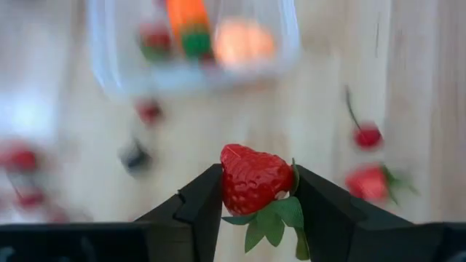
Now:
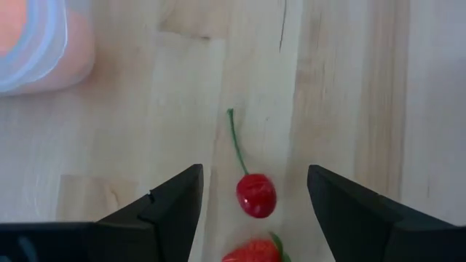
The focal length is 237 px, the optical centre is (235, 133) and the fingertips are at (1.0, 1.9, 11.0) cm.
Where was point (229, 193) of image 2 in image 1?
[347, 139]
